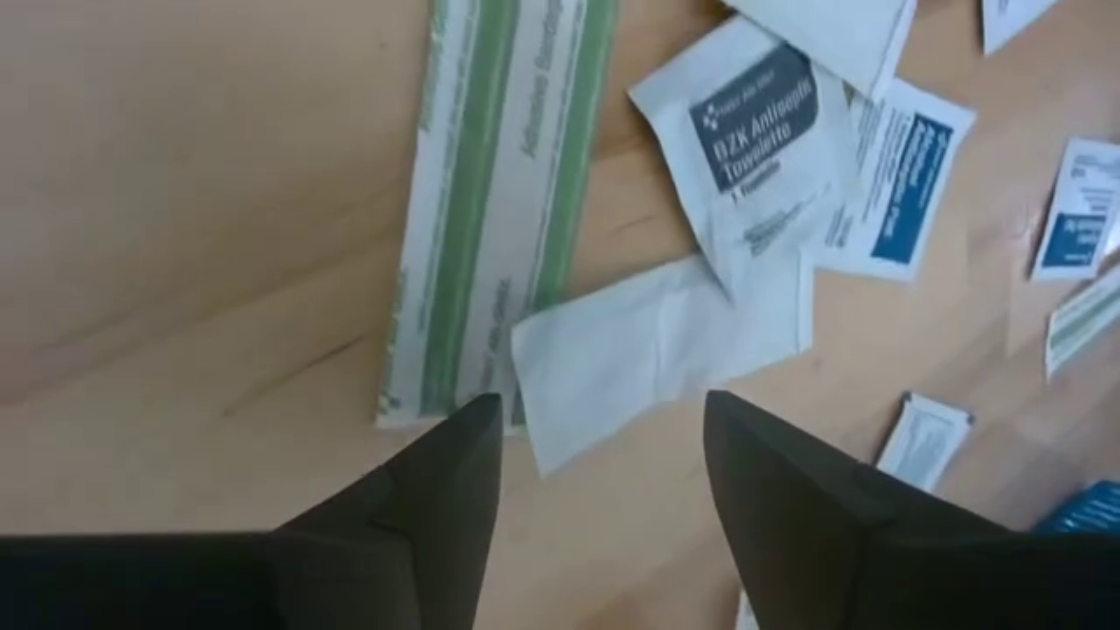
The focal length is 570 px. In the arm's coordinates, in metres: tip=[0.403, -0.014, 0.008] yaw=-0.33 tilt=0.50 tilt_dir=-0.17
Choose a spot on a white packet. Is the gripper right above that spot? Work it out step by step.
White packet: pixel (657, 347)
Spot straight below the gripper: (583, 395)
Gap right in the image ≈ 0.019 m
Gap up in the image ≈ 0.007 m
Image right, in the arm's axes = (cos(yaw), sin(yaw)) = (cos(-0.33), sin(-0.33)) = (0.946, -0.324)
Image up, in the arm's axes = (-sin(yaw), cos(yaw)) = (0.324, 0.946)
Move = gap right * image right + gap up * image up = 0.019 * (0.946, -0.324) + 0.007 * (0.324, 0.946) = (0.020, 0.000) m
Target = tip + move = (0.403, -0.014) + (0.020, 0.000) = (0.423, -0.014) m
Distance to move = sqrt(0.020^2 + 0.000^2) = 0.02000 m
Lined up (within 0.02 m)? 0.02000 >= 0.02, so no
